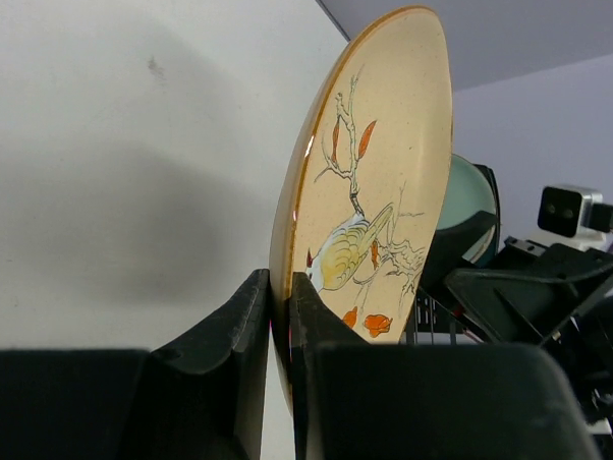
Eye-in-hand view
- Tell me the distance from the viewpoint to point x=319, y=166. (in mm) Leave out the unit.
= 152
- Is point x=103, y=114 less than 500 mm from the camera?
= Yes
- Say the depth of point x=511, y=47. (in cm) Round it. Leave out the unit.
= 73
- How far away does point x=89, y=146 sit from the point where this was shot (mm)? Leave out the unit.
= 267
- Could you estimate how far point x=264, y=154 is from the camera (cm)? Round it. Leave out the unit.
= 44
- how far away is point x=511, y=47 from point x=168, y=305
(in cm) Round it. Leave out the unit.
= 75
